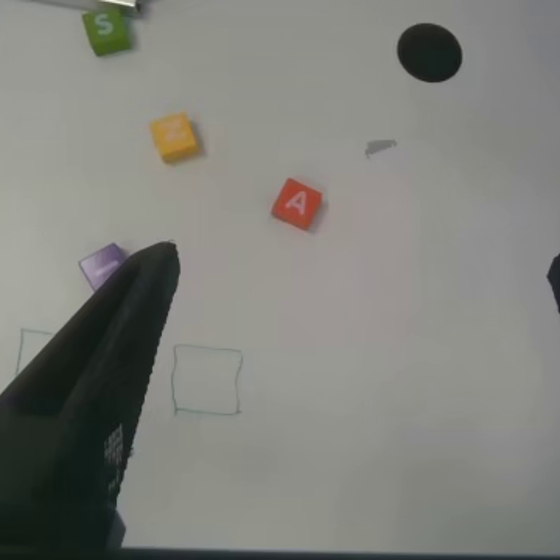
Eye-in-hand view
### If the robot kept only the left half of the image, would the purple block seen at (91, 265) still be visible?
Yes

### To hold on to the purple block seen at (91, 265) with a single half-width crop, which side should I cut away, left or right?
Right

